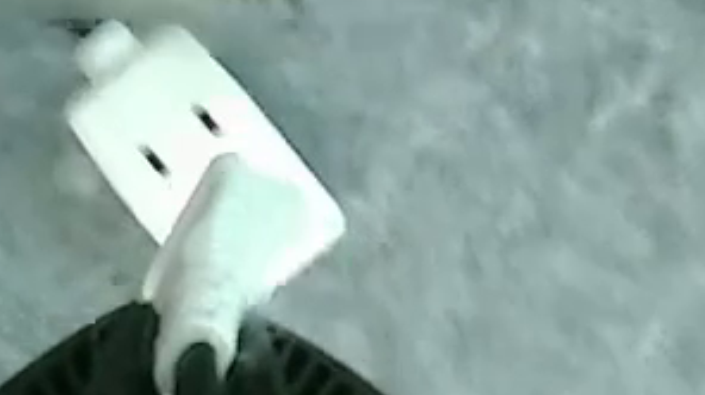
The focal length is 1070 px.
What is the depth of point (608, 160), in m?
0.222
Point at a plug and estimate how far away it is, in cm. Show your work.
Location: (160, 110)
Edges: (128, 210), (253, 103)
Apparent span = √((253 − 128)² + (210 − 103)²) = 165 px
True span ≈ 2.9 cm
Distance = focal length × true span ÷ apparent span = 1070 × 2.9 ÷ 165 = 18.8 cm
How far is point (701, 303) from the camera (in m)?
0.224
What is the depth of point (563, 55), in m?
0.221
